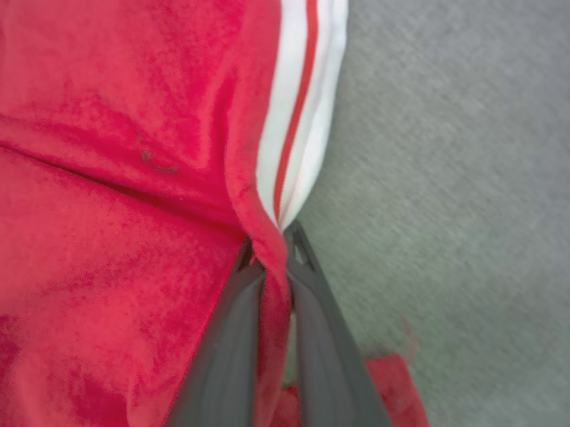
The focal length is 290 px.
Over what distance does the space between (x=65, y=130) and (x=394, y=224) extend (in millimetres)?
129

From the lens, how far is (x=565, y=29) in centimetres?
11.8

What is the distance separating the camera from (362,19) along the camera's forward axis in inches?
4.13

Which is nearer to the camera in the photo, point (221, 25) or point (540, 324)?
point (221, 25)

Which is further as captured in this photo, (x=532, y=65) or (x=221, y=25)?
(x=532, y=65)

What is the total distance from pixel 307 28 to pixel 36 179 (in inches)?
4.33

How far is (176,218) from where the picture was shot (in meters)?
0.106

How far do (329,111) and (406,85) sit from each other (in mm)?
34

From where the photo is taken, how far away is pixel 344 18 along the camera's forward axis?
102 mm

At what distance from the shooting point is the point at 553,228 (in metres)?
0.122

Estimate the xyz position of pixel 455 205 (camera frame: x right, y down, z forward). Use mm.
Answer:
(67, -3, 115)

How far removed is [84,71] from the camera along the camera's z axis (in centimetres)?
9.8

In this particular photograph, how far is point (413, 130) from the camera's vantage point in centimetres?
11.1

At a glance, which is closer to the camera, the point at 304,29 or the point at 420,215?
the point at 304,29

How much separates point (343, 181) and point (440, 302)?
0.064 m

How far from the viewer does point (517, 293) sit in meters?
0.123

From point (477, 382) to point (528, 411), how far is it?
35 mm

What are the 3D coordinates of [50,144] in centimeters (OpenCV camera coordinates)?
(-8.6, -2.5, 9.9)

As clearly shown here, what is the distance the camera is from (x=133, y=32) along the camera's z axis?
0.318ft

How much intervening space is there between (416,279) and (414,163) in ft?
0.149

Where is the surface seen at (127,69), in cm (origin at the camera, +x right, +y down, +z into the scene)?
(-5.6, -5.2, 9.8)
